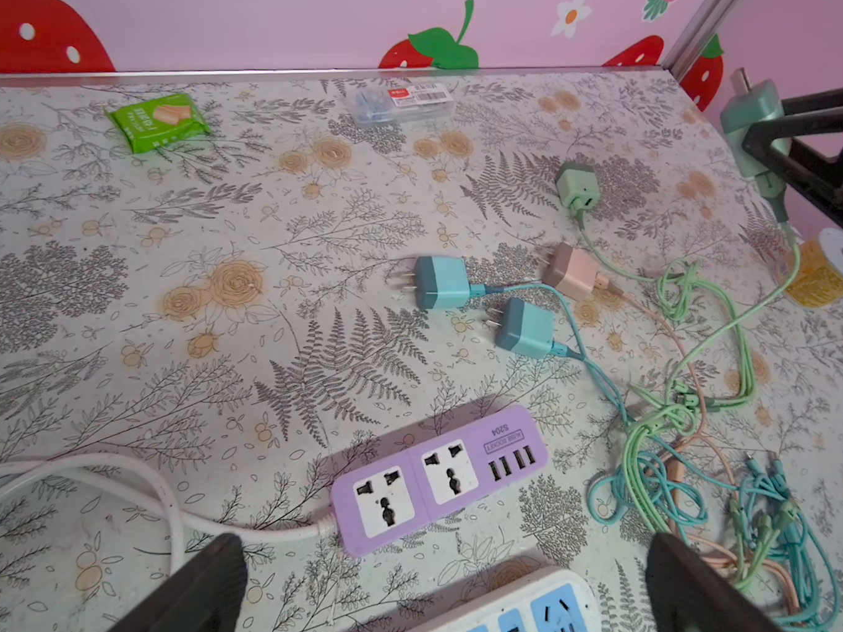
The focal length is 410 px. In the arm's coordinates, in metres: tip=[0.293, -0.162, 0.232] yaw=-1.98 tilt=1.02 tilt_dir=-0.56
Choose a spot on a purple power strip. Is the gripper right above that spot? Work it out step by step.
Purple power strip: pixel (402, 491)
Spot straight below the gripper: (369, 575)
Error right in the image: about 0.016 m
Error up in the image: about 0.046 m
Image right, in the arm's axes = (cos(yaw), sin(yaw)) = (cos(-1.98), sin(-1.98)) = (-0.398, -0.917)
Image up, in the arm's axes = (-sin(yaw), cos(yaw)) = (0.917, -0.398)
Move = error right * image right + error up * image up = 0.016 * (-0.398, -0.917) + 0.046 * (0.917, -0.398) = (0.036, -0.033) m
Goal = tip + move = (0.293, -0.162) + (0.036, -0.033) = (0.329, -0.195) m
Length of the move = sqrt(0.036^2 + (-0.033)^2) = 0.049 m
Lined up (within 0.02 m)? 0.049 >= 0.02, so no
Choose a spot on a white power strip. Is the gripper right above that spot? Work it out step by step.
White power strip: pixel (538, 620)
Spot straight below the gripper: (369, 575)
Error right in the image: about 0.110 m
Error up in the image: about -0.025 m
Image right, in the arm's axes = (cos(yaw), sin(yaw)) = (cos(-1.98), sin(-1.98)) = (-0.398, -0.917)
Image up, in the arm's axes = (-sin(yaw), cos(yaw)) = (0.917, -0.398)
Move = error right * image right + error up * image up = 0.110 * (-0.398, -0.917) + (-0.025) * (0.917, -0.398) = (-0.067, -0.091) m
Goal = tip + move = (0.293, -0.162) + (-0.067, -0.091) = (0.226, -0.253) m
Length of the move = sqrt((-0.067)^2 + (-0.091)^2) = 0.113 m
Lined up (within 0.02 m)? 0.113 >= 0.02, so no
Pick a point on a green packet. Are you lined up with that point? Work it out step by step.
Green packet: pixel (154, 123)
Spot straight below the gripper: (369, 575)
Error right in the image: about -0.225 m
Error up in the image: about 0.337 m
Image right, in the arm's axes = (cos(yaw), sin(yaw)) = (cos(-1.98), sin(-1.98)) = (-0.398, -0.917)
Image up, in the arm's axes = (-sin(yaw), cos(yaw)) = (0.917, -0.398)
Move = error right * image right + error up * image up = -0.225 * (-0.398, -0.917) + 0.337 * (0.917, -0.398) = (0.399, 0.072) m
Goal = tip + move = (0.293, -0.162) + (0.399, 0.072) = (0.692, -0.090) m
Length of the move = sqrt(0.399^2 + 0.072^2) = 0.405 m
Lined up (within 0.02 m)? 0.405 >= 0.02, so no
